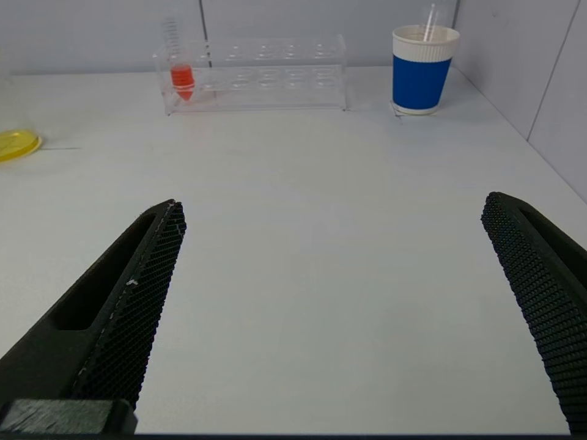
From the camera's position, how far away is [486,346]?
0.24 meters

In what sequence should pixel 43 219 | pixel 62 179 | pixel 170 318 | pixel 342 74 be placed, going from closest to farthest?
1. pixel 170 318
2. pixel 43 219
3. pixel 62 179
4. pixel 342 74

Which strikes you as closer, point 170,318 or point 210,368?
point 210,368

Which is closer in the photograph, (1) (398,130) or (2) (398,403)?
(2) (398,403)

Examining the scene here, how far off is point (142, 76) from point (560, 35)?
0.57 metres

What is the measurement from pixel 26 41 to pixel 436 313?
74.1 centimetres

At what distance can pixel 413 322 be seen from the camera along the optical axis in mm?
257

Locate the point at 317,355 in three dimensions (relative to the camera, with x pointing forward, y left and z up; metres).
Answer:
(0.241, -0.014, -0.082)

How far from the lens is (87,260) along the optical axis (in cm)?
31.5

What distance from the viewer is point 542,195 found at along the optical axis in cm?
36.1

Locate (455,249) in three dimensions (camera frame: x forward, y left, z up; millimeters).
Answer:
(310, -128, -23)

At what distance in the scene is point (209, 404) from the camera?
0.22m

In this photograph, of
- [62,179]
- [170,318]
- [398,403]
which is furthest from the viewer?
[62,179]

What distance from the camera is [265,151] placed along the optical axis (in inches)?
17.41

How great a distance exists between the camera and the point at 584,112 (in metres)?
0.35

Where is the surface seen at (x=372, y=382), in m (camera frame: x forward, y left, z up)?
(0.225, -0.045, -0.093)

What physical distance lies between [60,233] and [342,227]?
240mm

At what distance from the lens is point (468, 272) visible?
0.949 feet

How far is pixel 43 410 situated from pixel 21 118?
490mm

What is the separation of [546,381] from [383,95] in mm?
428

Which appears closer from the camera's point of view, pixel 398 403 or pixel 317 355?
pixel 398 403

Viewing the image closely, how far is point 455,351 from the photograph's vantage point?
238mm

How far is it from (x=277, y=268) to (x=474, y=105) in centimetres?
38.7
